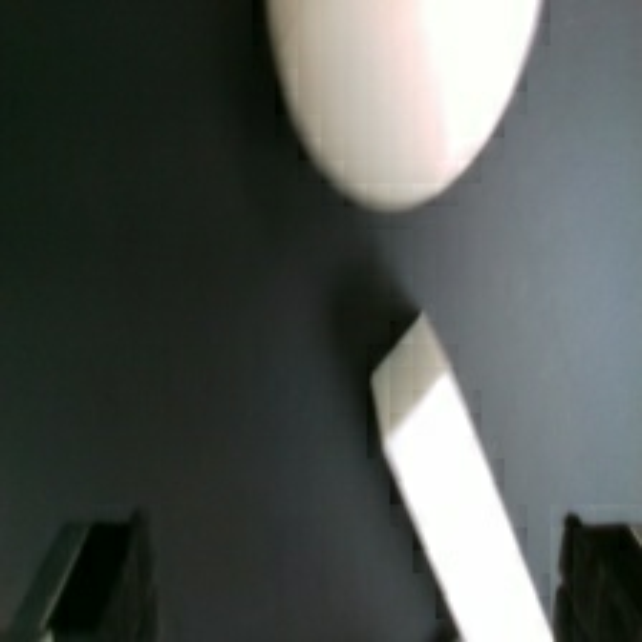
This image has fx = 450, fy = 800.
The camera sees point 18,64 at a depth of 0.134 metres.
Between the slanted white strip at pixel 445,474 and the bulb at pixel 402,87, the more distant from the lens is the slanted white strip.
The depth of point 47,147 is 0.138 metres.
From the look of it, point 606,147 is 0.142 metres from the camera.
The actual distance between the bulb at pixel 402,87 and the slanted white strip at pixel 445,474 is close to 0.063 metres.
